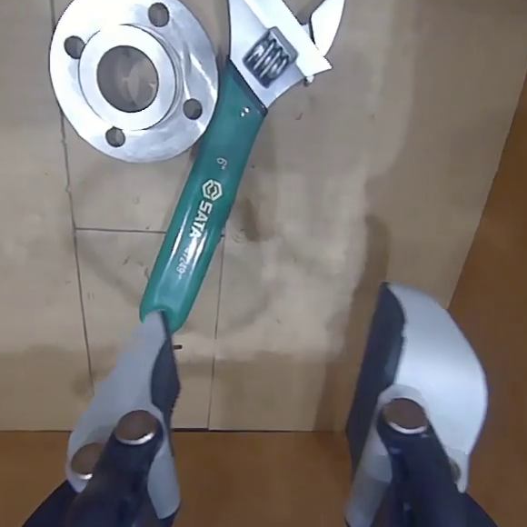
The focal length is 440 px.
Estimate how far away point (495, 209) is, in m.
0.177
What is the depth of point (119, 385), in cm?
9.9
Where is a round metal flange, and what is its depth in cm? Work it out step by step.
Position in the image: (119, 33)
Edges: (50, 71), (217, 71)
Size in the image = 217 − 50 = 167 px
True size ≈ 5.5 cm
Distance = focal length × true size ÷ size in the image = 440 × 5.5 ÷ 167 = 14.5 cm
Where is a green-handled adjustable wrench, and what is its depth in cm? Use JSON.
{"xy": [276, 53], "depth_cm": 14.1}
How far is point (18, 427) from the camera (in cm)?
22.2
